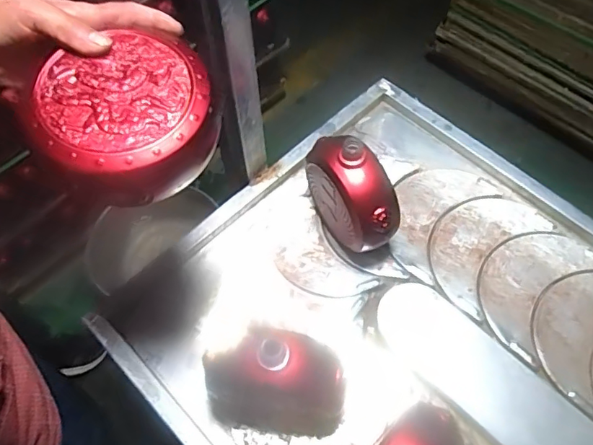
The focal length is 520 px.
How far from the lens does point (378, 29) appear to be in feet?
5.605

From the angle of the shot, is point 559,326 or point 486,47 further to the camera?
point 486,47

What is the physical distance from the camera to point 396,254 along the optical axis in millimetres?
656

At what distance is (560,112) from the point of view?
1.483 metres

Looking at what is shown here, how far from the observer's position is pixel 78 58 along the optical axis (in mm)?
373

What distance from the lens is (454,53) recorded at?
1.613 m

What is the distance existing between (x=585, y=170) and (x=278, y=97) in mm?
959

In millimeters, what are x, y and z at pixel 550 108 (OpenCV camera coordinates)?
(738, -331, 1488)

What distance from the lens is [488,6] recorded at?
143.0 centimetres

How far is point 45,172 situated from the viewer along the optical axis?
1.147 meters

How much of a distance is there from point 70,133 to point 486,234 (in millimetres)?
521

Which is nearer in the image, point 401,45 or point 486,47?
point 486,47

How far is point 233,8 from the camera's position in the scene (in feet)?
1.598

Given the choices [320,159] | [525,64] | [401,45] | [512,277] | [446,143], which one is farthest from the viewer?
[401,45]

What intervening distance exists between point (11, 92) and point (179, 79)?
0.768 meters

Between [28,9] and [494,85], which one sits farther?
[494,85]

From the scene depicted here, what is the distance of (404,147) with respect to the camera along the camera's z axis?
0.760 metres

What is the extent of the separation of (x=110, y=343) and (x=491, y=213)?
50.6cm

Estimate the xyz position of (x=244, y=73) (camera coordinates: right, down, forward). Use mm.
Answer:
(-56, -161, 561)

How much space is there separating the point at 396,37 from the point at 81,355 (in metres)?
1.336

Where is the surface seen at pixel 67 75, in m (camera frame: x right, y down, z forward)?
(-0.163, -0.105, 0.369)

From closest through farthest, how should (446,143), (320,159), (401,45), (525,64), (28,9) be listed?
(28,9) → (320,159) → (446,143) → (525,64) → (401,45)

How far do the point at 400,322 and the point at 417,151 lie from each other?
0.897 ft
